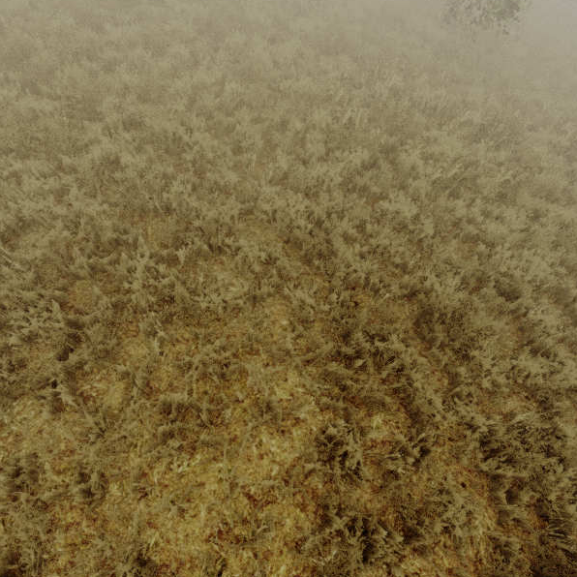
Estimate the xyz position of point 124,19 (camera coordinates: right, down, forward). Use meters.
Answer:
(-3.89, -6.39, 7.41)

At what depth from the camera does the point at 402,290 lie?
448cm

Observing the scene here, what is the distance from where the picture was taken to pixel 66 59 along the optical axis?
232 inches

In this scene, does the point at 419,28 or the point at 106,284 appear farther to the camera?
the point at 419,28

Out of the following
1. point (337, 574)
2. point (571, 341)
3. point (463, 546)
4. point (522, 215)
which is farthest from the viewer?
point (522, 215)

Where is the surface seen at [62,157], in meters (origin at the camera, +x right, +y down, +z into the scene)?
(-3.38, -1.96, 4.69)

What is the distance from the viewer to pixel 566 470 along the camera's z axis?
3693 mm

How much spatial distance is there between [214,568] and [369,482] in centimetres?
170

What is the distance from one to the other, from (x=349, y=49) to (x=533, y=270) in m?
7.83

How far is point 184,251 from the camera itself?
14.0ft

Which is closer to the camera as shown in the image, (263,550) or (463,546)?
(263,550)

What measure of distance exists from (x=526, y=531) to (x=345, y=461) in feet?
7.10

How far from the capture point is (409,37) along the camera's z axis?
9.93 metres

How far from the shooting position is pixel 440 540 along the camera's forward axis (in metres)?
3.19

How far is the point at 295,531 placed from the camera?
296 centimetres

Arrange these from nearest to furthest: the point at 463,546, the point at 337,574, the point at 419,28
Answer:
the point at 337,574 → the point at 463,546 → the point at 419,28

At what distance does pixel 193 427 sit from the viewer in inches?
128

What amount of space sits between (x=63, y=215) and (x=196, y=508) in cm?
374

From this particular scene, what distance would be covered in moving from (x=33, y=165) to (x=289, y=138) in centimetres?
403

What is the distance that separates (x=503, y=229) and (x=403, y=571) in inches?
205

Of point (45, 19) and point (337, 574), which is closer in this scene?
point (337, 574)

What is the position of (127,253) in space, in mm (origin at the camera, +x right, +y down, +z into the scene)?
(-2088, -460, 4053)

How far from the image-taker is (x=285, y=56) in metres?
7.44
